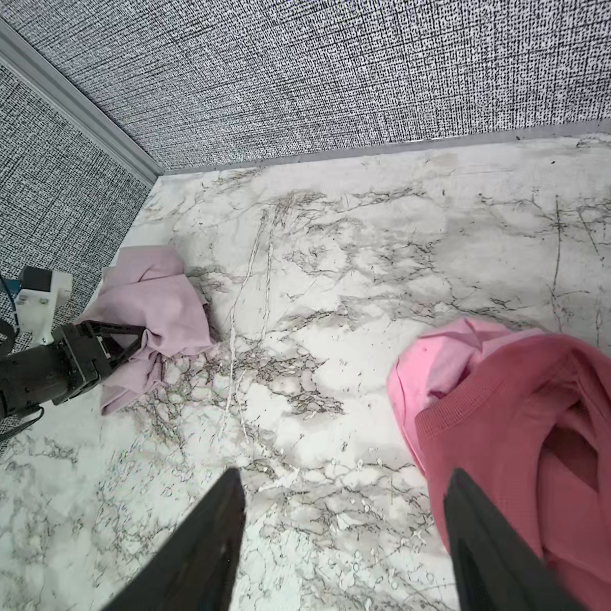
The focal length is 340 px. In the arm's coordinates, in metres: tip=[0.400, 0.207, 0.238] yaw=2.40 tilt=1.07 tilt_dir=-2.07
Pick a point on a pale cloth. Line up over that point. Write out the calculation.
Pale cloth: at (157, 302)
Where the gripper would land: (456, 505)
Offset right in the picture ≈ -0.341 m
Offset up in the picture ≈ 0.226 m
Picture right, in the arm's axes = (cos(yaw), sin(yaw)) = (cos(2.40), sin(2.40)) = (-0.737, 0.675)
Picture up, in the arm's axes = (-sin(yaw), cos(yaw)) = (-0.675, -0.737)
Move = offset right * picture right + offset up * picture up = -0.341 * (-0.737, 0.675) + 0.226 * (-0.675, -0.737) = (0.099, -0.397) m
Goal = tip + move = (0.400, 0.207) + (0.099, -0.397) = (0.499, -0.190) m
Length of the move = sqrt(0.099^2 + (-0.397)^2) = 0.409 m
Lined up before the move (within 0.02 m)? 0.409 >= 0.02, so no
